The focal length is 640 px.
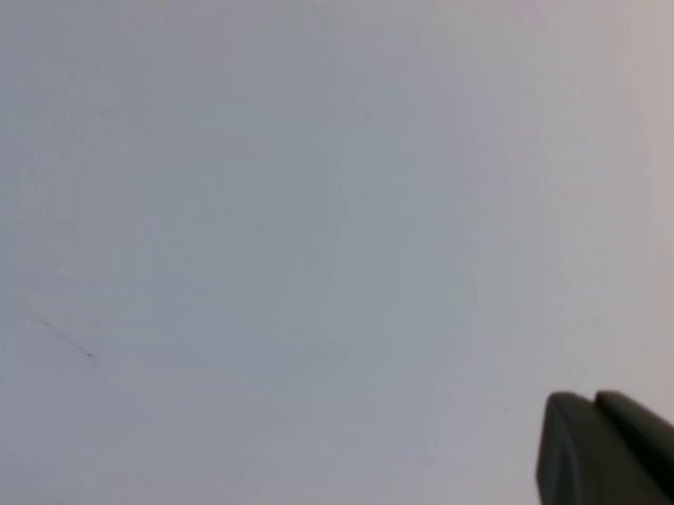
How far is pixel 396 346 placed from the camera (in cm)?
37.5

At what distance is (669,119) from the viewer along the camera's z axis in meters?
0.374

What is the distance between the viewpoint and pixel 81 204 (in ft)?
1.143

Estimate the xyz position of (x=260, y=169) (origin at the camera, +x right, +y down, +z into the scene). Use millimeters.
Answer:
(-41, -54, 356)

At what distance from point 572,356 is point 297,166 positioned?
0.655 feet

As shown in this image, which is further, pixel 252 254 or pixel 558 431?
pixel 252 254

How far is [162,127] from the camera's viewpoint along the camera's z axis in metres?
0.348

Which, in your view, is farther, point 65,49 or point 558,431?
point 65,49

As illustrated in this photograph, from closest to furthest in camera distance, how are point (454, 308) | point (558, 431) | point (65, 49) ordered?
1. point (558, 431)
2. point (65, 49)
3. point (454, 308)

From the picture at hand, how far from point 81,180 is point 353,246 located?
0.500 ft

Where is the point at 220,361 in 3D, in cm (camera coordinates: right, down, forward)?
(-6.6, 5.4, 36.6)

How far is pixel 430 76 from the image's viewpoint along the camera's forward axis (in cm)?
35.8

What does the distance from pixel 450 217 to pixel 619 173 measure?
103 millimetres

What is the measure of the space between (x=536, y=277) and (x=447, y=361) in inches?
2.86

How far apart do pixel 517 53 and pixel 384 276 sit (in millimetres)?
146

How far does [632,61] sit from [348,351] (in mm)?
233

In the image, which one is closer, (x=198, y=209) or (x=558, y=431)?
(x=558, y=431)

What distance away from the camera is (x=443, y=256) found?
372 mm

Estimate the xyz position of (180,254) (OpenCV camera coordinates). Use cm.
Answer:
(-8.6, -0.7, 35.6)

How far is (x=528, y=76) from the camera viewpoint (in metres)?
0.364

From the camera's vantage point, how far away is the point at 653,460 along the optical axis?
0.091 m

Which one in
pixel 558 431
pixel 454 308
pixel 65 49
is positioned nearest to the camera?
pixel 558 431

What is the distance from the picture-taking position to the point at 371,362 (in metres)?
0.375
